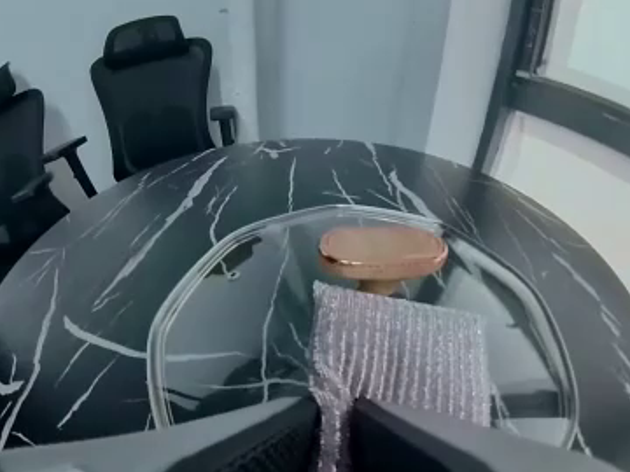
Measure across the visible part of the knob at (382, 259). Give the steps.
Actual span ≈ 6.8 cm
Opposite edges: (321, 259), (445, 259)
Apparent span = 445 - 321 = 124 px
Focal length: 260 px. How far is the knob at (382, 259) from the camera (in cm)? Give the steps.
Distance = focal length * actual span / apparent span = 260 * 6.8 / 124 = 14.3 cm
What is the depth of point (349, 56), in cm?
62.0
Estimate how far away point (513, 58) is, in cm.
48.3
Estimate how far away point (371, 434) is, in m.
0.087
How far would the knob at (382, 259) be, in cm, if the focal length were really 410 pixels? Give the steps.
Distance = focal length * actual span / apparent span = 410 * 6.8 / 124 = 22.5 cm
